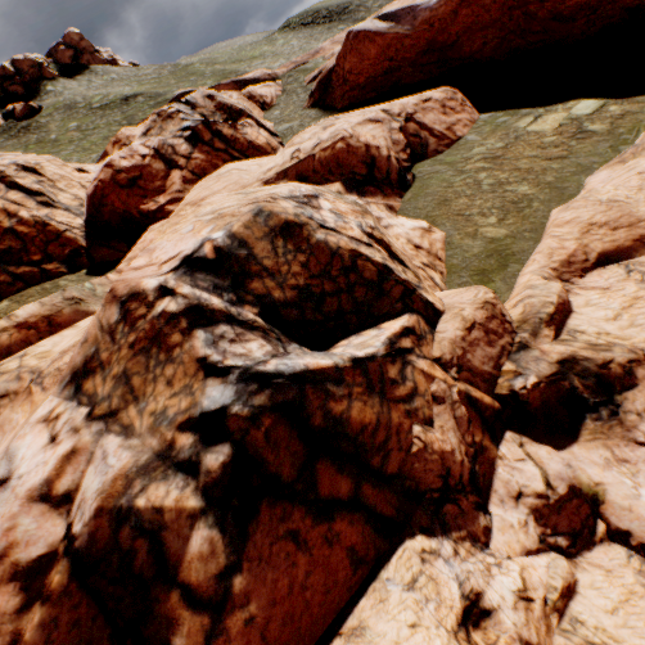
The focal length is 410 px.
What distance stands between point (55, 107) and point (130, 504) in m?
71.0

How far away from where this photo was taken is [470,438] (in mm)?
9492

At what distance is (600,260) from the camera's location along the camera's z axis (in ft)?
42.5

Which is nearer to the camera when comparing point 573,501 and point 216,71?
point 573,501

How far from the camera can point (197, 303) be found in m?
8.56

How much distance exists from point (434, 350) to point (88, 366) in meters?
7.94

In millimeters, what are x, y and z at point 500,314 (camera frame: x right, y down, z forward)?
(4729, -273, 11454)

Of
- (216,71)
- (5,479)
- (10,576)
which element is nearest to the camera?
(10,576)

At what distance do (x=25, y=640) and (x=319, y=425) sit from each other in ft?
17.5

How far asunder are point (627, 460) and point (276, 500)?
24.7 ft

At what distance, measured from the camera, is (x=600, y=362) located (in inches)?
405

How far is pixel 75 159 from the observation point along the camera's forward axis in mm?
40612

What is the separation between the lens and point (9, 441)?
34.4 ft

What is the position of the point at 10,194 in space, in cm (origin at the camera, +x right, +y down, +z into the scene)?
(-2006, -826, 2454)

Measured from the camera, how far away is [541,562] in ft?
28.2

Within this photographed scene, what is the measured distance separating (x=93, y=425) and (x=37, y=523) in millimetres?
1724

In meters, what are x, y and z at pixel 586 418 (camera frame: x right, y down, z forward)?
(6.00, 2.15, 10.07)

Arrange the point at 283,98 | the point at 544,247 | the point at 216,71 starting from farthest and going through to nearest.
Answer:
the point at 216,71
the point at 283,98
the point at 544,247

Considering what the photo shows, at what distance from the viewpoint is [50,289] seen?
22.4 m

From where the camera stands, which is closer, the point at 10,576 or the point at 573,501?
the point at 10,576

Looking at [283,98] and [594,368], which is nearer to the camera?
[594,368]

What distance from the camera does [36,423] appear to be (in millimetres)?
8101

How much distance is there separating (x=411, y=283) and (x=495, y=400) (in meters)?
3.50
